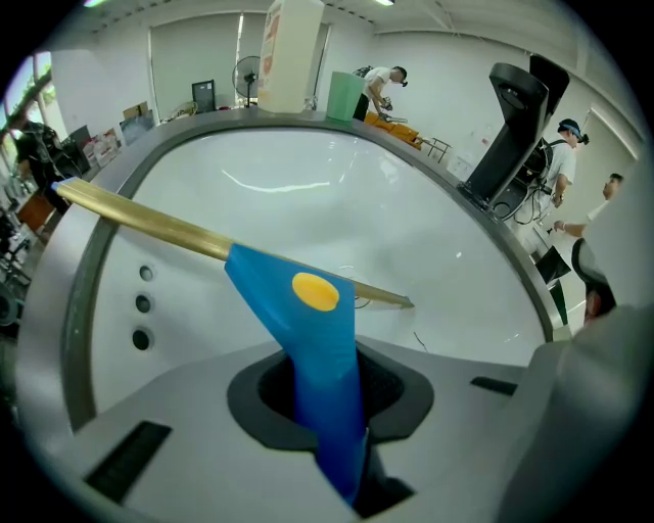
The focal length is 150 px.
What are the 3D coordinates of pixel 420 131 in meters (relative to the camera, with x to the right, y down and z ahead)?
(1.765, -2.382, 2.134)

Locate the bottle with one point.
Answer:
(291, 51)

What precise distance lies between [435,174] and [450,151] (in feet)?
9.874

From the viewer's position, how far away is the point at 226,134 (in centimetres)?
15.9

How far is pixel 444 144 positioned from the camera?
6.049 ft

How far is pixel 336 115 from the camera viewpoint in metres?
0.252

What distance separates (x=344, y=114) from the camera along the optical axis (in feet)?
0.811

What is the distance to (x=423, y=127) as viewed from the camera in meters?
2.052

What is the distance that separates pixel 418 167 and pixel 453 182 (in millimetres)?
53

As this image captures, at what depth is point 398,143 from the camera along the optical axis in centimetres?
23.5

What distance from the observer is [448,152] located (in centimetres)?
186.4

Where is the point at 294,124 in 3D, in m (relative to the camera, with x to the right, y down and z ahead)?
(-0.049, -0.212, 0.196)

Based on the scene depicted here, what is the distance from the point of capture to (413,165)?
185mm
